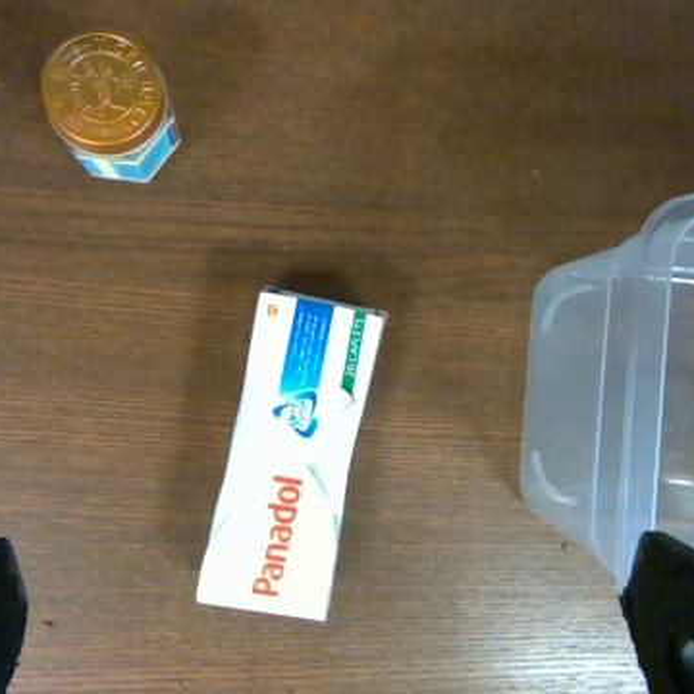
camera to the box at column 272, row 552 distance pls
about 0.235 m
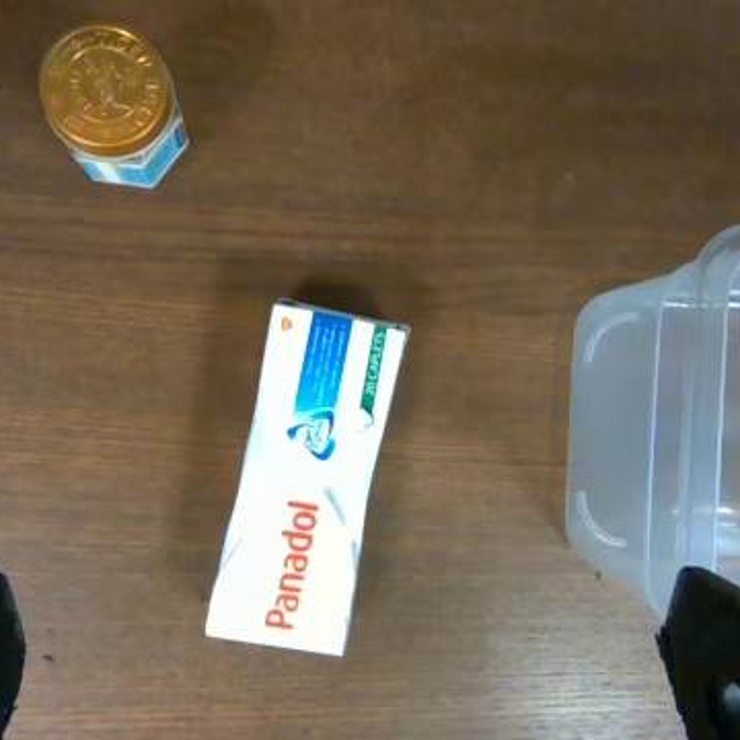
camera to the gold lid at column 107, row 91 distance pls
about 0.205 m
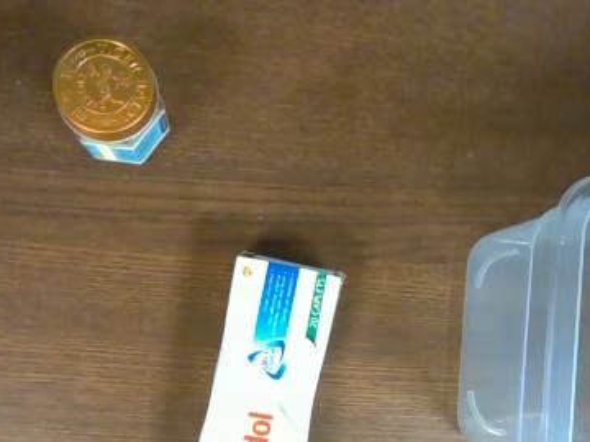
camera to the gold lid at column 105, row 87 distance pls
about 0.208 m
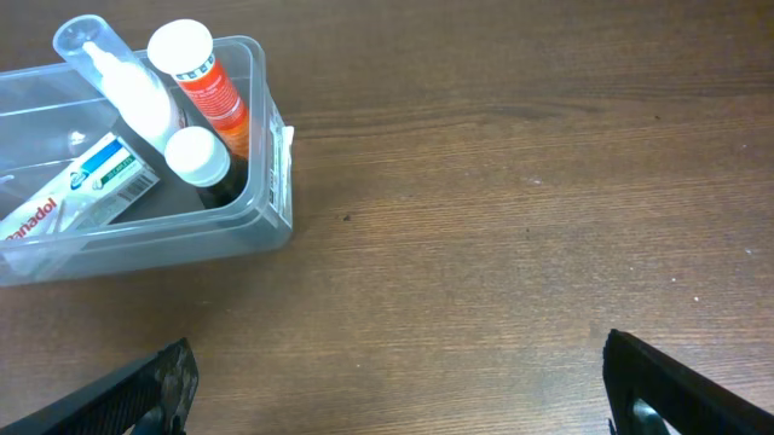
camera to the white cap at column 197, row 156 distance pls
about 0.219 m
